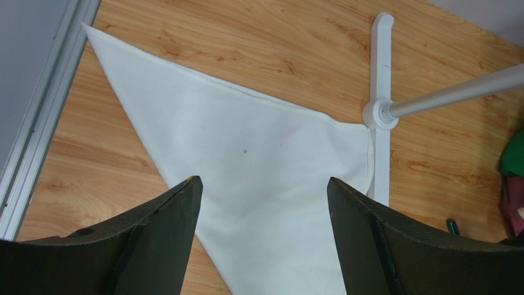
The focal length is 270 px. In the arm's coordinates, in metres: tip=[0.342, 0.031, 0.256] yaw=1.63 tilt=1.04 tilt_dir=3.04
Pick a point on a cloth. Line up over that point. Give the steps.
Cloth: at (264, 147)
Where the gripper would land: (219, 184)
Error right in the image ≈ 0.066 m
Error up in the image ≈ 0.057 m
Image right, in the arm's axes = (cos(yaw), sin(yaw)) = (cos(1.63), sin(1.63)) = (-0.059, 0.998)
Image up, in the arm's axes = (-sin(yaw), cos(yaw)) = (-0.998, -0.059)
Move = error right × image right + error up × image up = 0.066 × (-0.059, 0.998) + 0.057 × (-0.998, -0.059) = (-0.061, 0.063) m
Goal = tip + move = (0.342, 0.031) + (-0.061, 0.063) = (0.281, 0.094) m
Length of the move = √((-0.061)² + 0.063²) = 0.088 m
Lined up before the move (within 0.02 m)? 0.088 ≥ 0.02, so no
